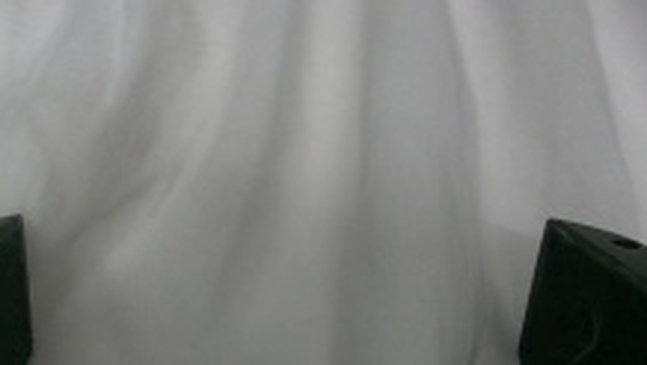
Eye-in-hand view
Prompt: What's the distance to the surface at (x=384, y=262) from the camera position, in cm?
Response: Approximately 11 centimeters

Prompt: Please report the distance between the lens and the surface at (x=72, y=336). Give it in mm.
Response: Approximately 96 millimeters

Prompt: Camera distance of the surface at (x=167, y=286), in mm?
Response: Approximately 101 millimeters

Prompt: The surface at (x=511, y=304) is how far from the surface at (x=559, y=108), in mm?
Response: Approximately 43 millimeters

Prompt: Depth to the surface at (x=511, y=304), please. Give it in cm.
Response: Approximately 11 centimeters

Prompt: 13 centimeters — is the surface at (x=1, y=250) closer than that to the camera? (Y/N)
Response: Y

